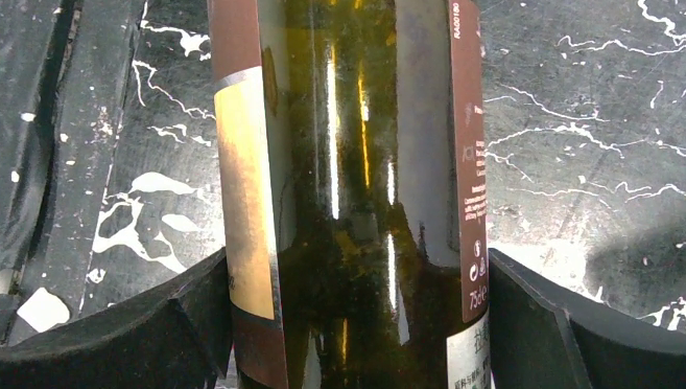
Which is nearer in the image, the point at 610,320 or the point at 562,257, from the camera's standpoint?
the point at 610,320

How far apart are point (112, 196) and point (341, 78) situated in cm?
15.2

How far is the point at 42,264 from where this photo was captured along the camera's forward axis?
0.691 ft

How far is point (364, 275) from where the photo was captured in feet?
0.310

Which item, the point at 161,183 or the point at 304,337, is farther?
the point at 161,183

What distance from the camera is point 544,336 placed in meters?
0.088

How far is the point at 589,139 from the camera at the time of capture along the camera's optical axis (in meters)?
0.199

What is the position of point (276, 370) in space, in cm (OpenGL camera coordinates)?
(-1.5, -4.1, -10.6)

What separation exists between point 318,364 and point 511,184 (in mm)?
135

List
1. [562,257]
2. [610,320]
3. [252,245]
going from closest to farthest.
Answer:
[610,320] → [252,245] → [562,257]

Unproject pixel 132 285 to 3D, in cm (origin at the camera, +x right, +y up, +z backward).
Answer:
(-9.2, -4.0, -20.2)

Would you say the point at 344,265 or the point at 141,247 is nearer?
the point at 344,265

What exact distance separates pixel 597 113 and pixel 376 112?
0.154 meters

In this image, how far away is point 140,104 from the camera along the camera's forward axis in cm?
20.2

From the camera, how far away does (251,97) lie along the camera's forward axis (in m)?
0.099

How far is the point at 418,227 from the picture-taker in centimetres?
9.4

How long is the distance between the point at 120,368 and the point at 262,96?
2.24 inches

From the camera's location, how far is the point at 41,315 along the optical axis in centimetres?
21.1

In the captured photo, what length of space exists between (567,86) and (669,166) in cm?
6.0

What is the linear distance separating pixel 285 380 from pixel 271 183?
46 millimetres

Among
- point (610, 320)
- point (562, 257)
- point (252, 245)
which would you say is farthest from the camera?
point (562, 257)

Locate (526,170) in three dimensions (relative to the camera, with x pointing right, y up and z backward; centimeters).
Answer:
(8.3, 1.1, -19.9)

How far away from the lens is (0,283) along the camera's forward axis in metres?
0.208
